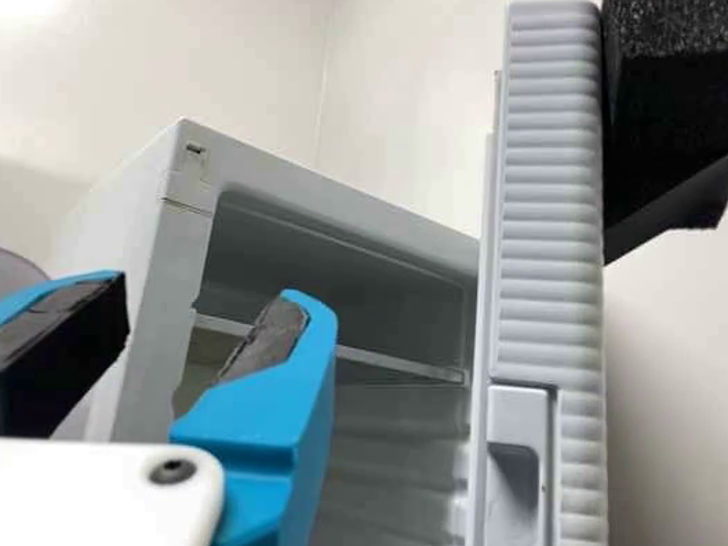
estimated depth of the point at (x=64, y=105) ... 62.9 centimetres.
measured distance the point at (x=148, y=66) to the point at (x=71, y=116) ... 10.0 centimetres.
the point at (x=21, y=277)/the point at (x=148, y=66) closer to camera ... The point at (x=21, y=277).
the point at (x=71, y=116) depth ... 63.0 centimetres.
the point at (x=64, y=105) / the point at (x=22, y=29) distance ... 8.3 centimetres.
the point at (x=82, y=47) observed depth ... 64.2 centimetres.
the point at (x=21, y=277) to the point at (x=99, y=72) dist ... 38.3 centimetres.
